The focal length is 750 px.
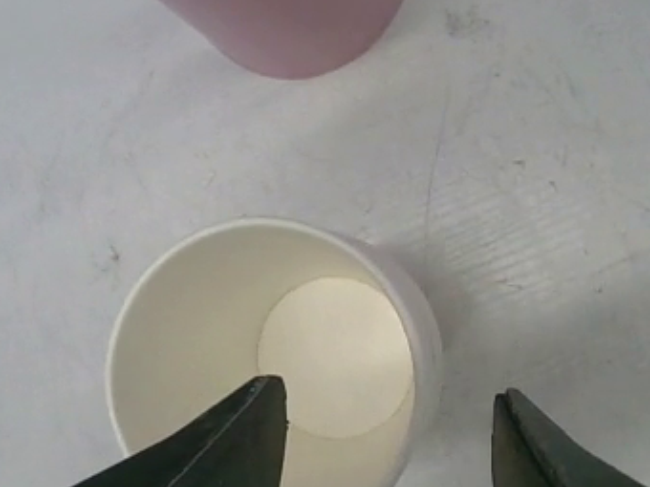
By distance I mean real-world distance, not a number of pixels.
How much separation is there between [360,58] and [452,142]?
0.06m

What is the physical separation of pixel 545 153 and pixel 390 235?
0.08 metres

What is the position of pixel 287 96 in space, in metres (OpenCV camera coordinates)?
(-0.016, -0.066, 0.354)

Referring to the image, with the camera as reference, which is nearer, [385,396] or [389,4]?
[385,396]

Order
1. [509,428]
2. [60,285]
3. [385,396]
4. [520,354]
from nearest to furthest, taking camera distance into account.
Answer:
1. [509,428]
2. [385,396]
3. [520,354]
4. [60,285]

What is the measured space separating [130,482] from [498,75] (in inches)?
10.87

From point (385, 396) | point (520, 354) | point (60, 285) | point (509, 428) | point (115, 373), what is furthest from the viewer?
point (60, 285)

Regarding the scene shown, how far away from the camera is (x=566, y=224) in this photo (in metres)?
0.32

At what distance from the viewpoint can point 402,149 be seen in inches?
13.33

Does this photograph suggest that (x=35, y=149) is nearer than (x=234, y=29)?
No

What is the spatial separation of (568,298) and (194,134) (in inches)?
7.38

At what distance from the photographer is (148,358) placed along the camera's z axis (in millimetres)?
229

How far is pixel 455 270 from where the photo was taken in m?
0.33

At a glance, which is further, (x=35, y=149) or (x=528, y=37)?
(x=35, y=149)

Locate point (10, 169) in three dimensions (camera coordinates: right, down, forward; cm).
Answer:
(-15.2, -3.5, 38.9)

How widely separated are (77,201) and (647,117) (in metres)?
0.27

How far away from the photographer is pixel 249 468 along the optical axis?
0.394 feet

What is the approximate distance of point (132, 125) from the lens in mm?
374

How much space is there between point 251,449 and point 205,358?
0.455ft

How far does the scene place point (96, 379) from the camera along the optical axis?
0.37 m

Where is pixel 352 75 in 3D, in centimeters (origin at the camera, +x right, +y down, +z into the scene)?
(1.3, -7.5, 34.7)

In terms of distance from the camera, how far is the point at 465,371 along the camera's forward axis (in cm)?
32.3

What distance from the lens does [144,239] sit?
368mm
